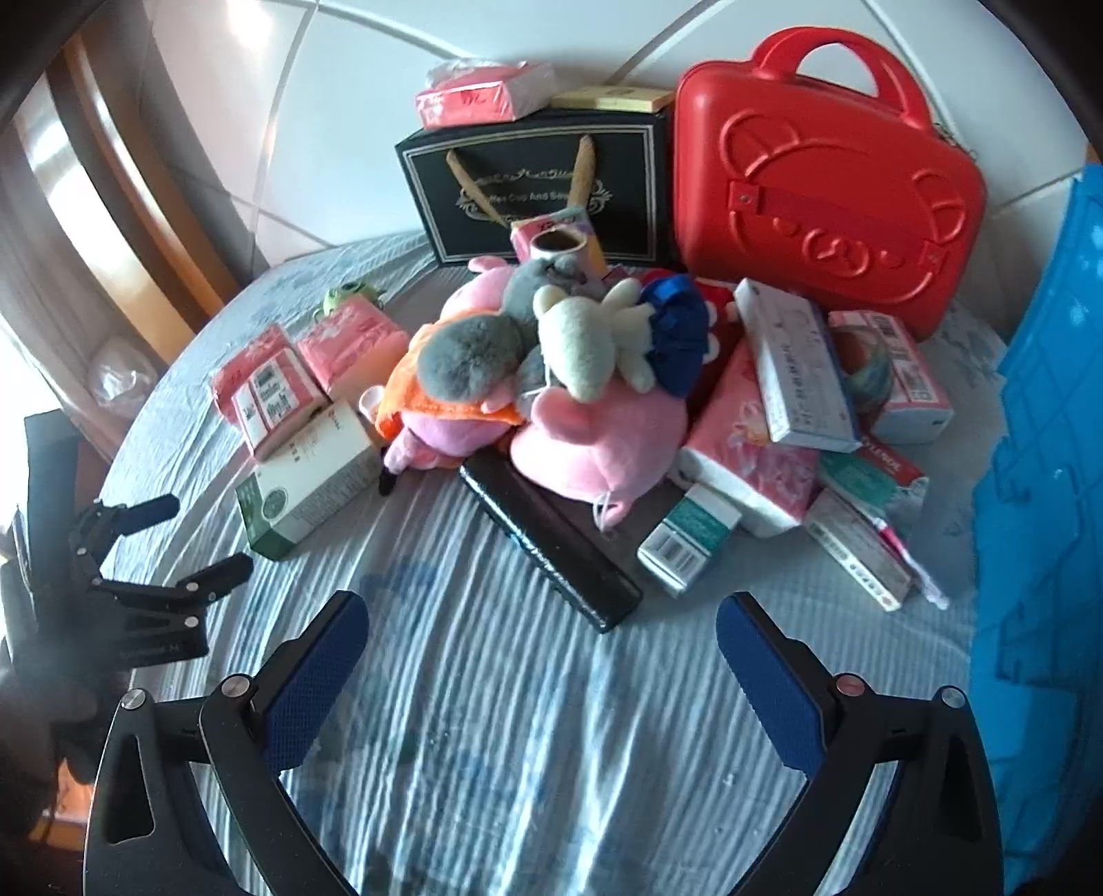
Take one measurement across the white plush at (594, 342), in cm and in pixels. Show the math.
True span ≈ 6.0 cm
Endpoints: (540, 347), (651, 337)
Span in the image = √((651 - 540)² + (347 - 337)²) = 111 px
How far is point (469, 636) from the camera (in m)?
0.260
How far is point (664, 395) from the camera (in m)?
0.237
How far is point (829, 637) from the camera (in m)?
0.216
